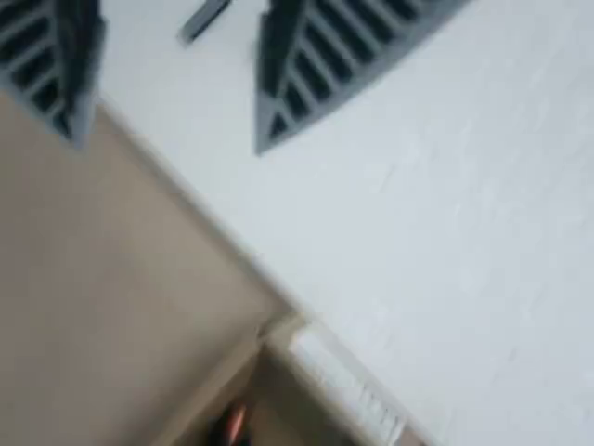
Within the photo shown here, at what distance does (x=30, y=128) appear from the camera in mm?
307

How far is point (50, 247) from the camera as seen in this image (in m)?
0.290

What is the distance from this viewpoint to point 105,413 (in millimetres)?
274

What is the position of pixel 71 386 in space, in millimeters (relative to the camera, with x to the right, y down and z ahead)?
(-142, 109, 273)

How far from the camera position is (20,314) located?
10.86 inches

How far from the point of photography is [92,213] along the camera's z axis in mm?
301

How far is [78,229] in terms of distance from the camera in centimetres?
29.6

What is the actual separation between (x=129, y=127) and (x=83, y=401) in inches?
7.62

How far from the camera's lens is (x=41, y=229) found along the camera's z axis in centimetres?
29.1

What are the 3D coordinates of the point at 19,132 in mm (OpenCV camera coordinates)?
(-196, -60, 304)

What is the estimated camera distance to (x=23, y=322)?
27.5 cm
